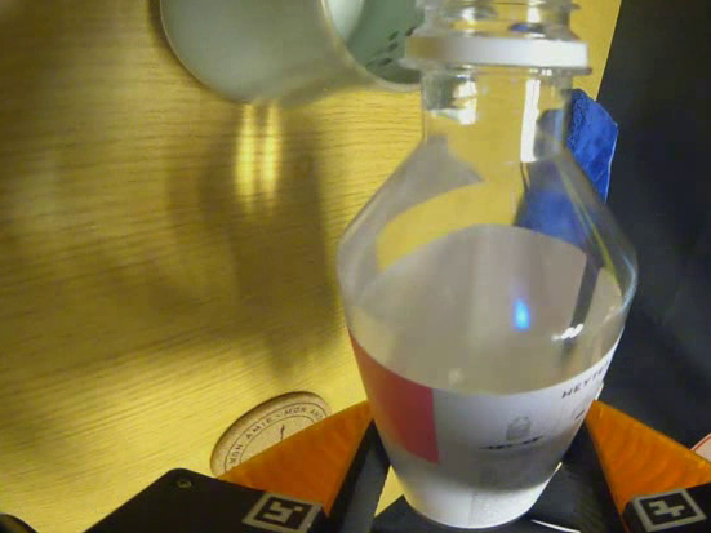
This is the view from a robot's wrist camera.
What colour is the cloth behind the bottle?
Bright blue

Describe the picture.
A gripper with orange fingers holds a clear, open bottle of liquid above a wooden surface, with a pale cup, a blue cloth and a round cork-like disc nearby.

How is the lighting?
The lighting is uneven, with a warm yellow cast, shadows on the left and some bright reflections.

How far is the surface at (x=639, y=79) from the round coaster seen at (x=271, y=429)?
~513 mm

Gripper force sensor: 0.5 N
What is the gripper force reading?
The gripper force reading is 0.5 N.

